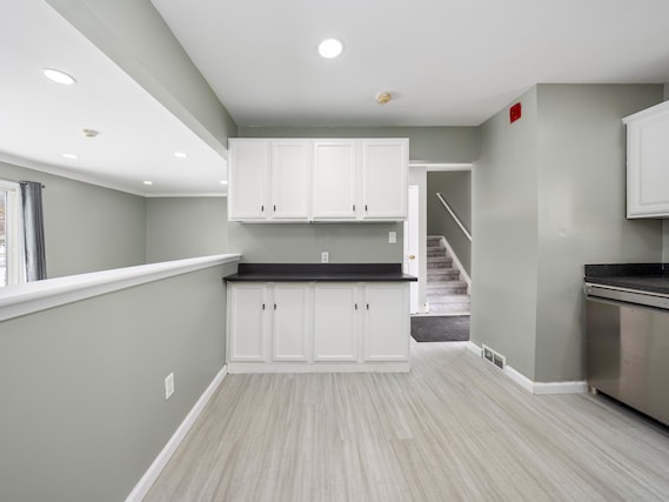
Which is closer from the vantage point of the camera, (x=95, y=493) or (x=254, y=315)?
(x=95, y=493)

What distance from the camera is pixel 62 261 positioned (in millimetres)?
4182

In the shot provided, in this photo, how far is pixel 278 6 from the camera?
157 centimetres

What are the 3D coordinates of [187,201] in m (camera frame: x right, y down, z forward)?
(-3.20, -1.07, 6.22)

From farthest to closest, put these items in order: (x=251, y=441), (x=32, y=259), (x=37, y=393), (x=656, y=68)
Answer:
(x=32, y=259), (x=656, y=68), (x=251, y=441), (x=37, y=393)

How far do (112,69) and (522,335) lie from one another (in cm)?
358

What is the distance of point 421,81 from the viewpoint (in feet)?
7.73

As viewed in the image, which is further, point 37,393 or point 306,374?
point 306,374

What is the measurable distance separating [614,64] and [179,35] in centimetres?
299

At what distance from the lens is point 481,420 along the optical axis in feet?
6.87

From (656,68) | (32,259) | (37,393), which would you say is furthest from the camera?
(32,259)

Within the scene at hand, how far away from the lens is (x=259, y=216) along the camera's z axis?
281cm

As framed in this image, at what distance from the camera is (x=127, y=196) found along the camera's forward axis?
559cm

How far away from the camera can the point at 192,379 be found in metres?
2.01

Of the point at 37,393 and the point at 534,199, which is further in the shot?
the point at 534,199

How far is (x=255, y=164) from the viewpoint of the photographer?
2798 mm

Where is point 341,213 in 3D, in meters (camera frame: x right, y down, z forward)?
(0.06, -0.36, 2.84)

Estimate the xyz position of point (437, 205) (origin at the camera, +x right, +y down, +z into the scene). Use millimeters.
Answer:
(2478, -1109, 7219)

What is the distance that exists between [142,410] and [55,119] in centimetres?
256

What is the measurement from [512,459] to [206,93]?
10.5 ft

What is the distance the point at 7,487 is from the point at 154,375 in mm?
765

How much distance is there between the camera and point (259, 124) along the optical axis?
3054mm

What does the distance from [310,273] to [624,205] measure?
2.70m
